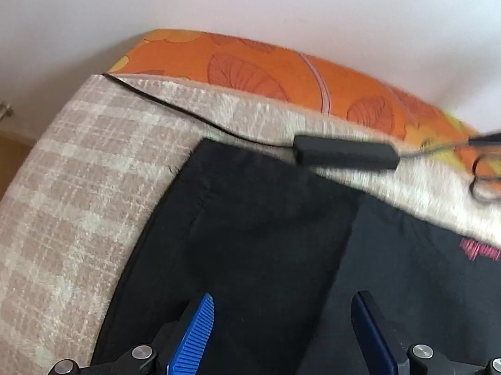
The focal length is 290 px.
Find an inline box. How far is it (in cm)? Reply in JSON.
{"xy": [344, 151], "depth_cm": 17.3}
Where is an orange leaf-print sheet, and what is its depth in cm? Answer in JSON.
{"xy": [288, 73], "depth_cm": 22.8}
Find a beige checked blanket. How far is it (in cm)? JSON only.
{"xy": [57, 211], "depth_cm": 13.6}
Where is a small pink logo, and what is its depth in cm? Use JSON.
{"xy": [480, 250], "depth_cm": 17.9}
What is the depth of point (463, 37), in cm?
18.4
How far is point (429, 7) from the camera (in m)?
0.173
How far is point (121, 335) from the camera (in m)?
0.118
